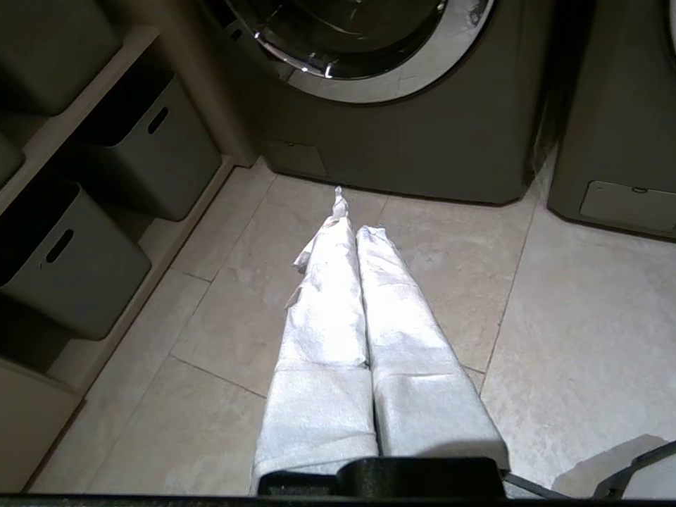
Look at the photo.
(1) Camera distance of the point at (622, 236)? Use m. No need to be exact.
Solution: The point at (622, 236) is at a depth of 0.99 metres.
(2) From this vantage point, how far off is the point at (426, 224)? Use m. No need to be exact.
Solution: The point at (426, 224) sits 1.12 metres from the camera.
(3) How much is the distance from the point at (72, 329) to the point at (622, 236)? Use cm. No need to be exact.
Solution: Straight-line distance, the point at (72, 329) to the point at (622, 236): 124 centimetres.
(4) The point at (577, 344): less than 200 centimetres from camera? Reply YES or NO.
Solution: YES
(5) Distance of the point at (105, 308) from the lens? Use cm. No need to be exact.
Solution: Measured from the camera, the point at (105, 308) is 108 centimetres away.
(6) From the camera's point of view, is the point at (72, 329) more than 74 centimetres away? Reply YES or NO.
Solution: YES
